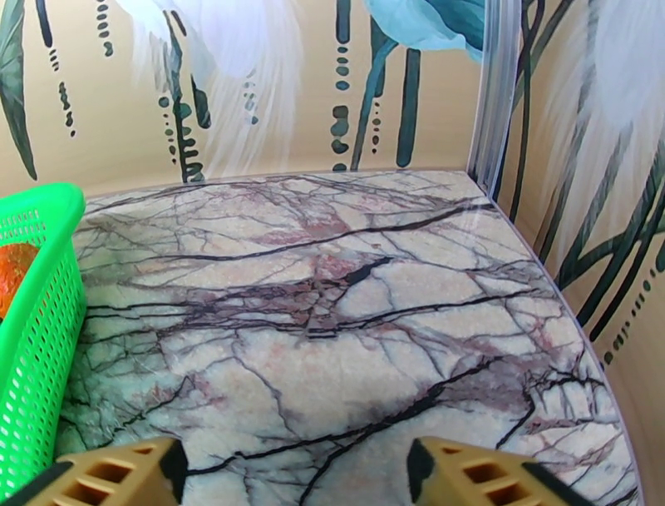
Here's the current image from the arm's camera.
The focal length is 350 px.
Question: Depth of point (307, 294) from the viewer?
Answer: The camera is 25.3 cm from point (307, 294).

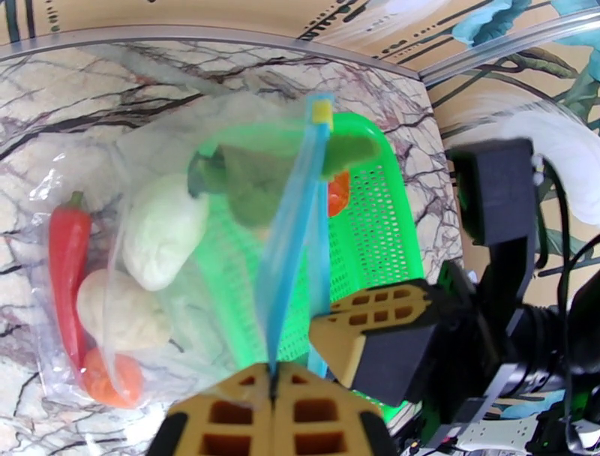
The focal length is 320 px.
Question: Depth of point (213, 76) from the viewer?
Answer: The camera is 36.2 cm from point (213, 76).

